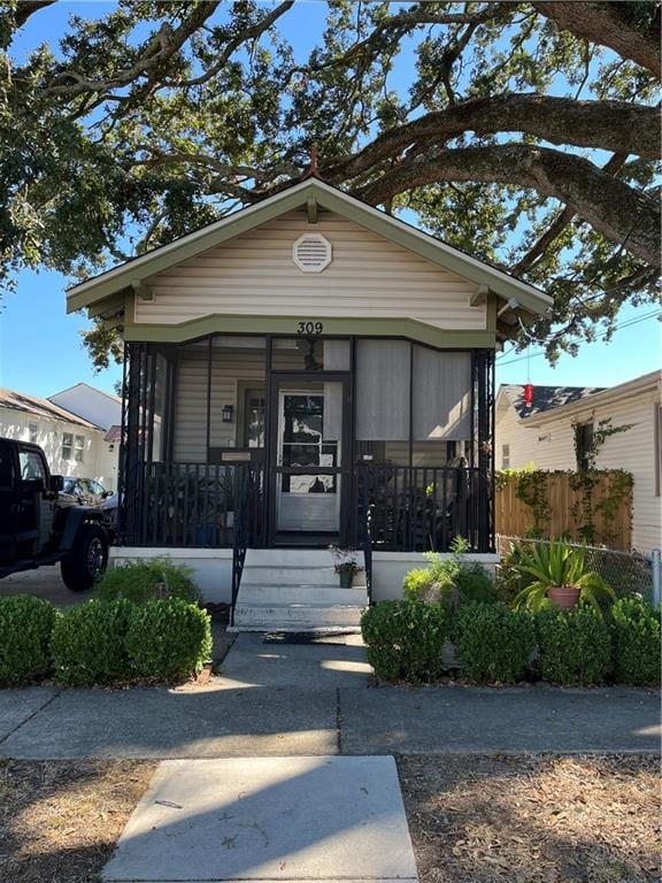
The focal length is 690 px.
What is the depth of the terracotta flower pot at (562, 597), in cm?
716.8
